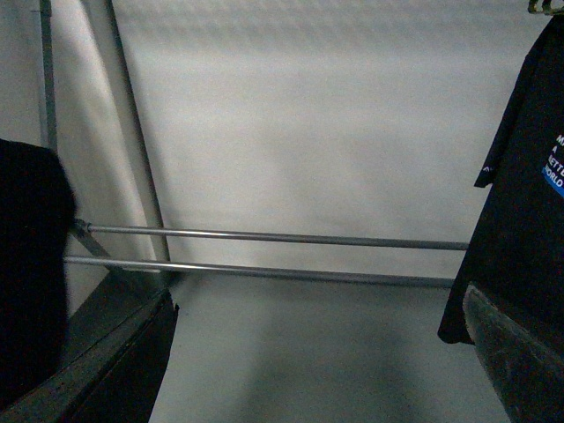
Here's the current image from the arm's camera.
Q1. Under 70 centimetres from the camera, the point at column 137, row 179? Write 1 for yes and 0 for no.
A1. 0

Q2. please estimate depth for the point at column 95, row 62
In cm, please.
A2. Around 114.7 centimetres.

Q3. Give me the range from the camera to the point at column 500, row 355. In cm, please.
A3. Around 8.3 centimetres.

Q4. From the point at column 120, row 106, how far is the point at column 535, row 158 (cm)?
A4. Around 123.1 centimetres.

Q5. Would you say the point at column 127, row 179 is behind the point at column 535, row 158, depth-wise, from the camera's view? Write 1 for yes and 0 for no.
A5. 1

Q6. Say how far the point at column 493, row 226 is from the point at column 127, row 179. In cm, please.
A6. Around 123.5 centimetres.

Q7. Say the depth of the point at column 120, row 106. In cm, please.
A7. Around 123.6 centimetres.

